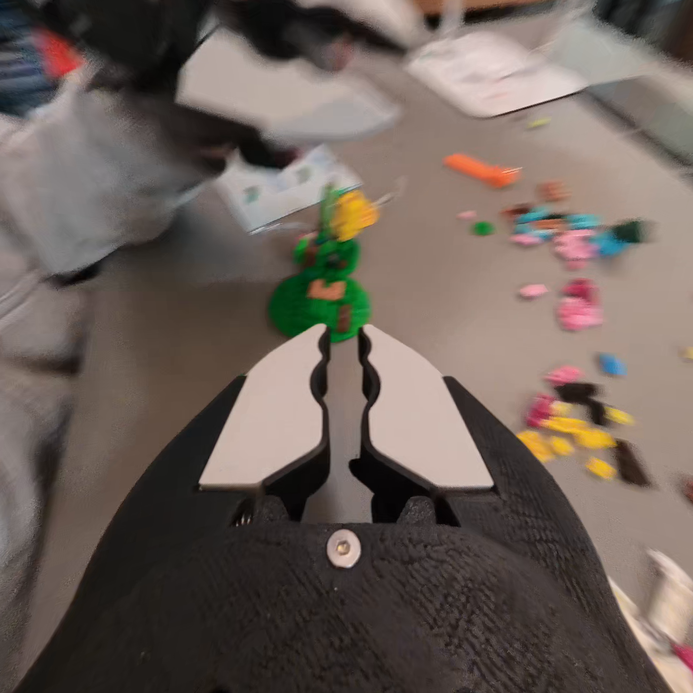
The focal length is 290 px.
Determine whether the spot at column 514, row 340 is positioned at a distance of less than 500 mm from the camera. Yep
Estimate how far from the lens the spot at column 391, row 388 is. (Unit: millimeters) Depth: 90 mm.
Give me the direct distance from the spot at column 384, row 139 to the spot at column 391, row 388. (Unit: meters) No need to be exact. Estimated: 0.37 m.
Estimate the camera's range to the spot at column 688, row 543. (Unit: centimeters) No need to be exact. Somewhere near 15 cm.
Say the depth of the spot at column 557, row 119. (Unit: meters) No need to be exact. Maybe 0.36 m.
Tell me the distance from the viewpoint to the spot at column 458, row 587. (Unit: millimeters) The depth is 45 mm.
